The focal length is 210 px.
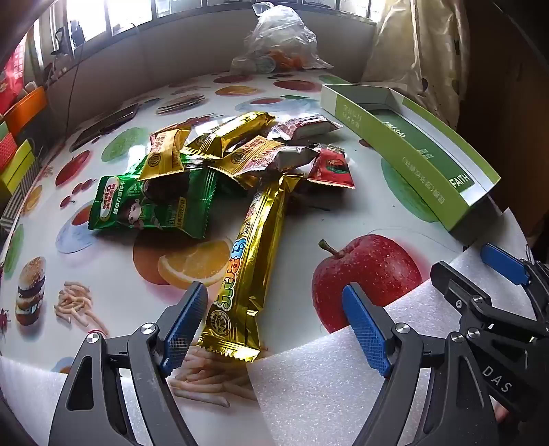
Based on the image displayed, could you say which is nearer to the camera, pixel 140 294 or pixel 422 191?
pixel 140 294

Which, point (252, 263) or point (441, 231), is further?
point (441, 231)

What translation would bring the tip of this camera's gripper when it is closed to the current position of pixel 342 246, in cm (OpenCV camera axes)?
(4.7, -2.4, 0.7)

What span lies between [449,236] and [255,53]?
52.4 centimetres

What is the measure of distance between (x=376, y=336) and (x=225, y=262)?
9.8 cm

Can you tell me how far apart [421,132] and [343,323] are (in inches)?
12.05

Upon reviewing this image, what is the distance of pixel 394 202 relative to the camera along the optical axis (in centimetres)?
16.0

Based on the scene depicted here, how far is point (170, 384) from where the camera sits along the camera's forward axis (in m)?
0.086

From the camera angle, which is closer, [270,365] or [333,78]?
[270,365]

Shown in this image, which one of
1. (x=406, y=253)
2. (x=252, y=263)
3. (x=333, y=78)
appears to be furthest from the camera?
(x=333, y=78)

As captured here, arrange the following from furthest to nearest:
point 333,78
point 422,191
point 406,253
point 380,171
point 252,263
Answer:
1. point 333,78
2. point 380,171
3. point 422,191
4. point 406,253
5. point 252,263

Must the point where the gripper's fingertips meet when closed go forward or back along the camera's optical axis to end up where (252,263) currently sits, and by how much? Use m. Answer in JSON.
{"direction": "back", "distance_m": 0.024}

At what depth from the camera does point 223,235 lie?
14.3 centimetres

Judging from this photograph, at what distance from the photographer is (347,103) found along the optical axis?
210 millimetres

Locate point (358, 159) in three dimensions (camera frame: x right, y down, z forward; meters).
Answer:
(0.086, -0.072, 0.193)

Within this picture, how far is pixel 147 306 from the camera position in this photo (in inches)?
4.41

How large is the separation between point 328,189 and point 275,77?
14.88 inches

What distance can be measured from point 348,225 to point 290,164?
2.41 inches

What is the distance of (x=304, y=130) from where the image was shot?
0.671 ft

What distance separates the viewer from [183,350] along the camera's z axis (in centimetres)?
7.5

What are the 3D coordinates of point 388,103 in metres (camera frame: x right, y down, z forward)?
(0.205, -0.226, 0.282)

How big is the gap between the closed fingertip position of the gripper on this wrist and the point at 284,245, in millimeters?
28

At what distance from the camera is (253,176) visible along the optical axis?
150 mm

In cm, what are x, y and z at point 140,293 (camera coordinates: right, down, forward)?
(-8.9, 4.2, 11.6)

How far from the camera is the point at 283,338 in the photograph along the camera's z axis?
0.347ft

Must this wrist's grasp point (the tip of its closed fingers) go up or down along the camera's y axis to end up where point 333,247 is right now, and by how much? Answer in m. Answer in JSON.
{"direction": "up", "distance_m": 0.023}

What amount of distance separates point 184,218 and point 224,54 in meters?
0.558
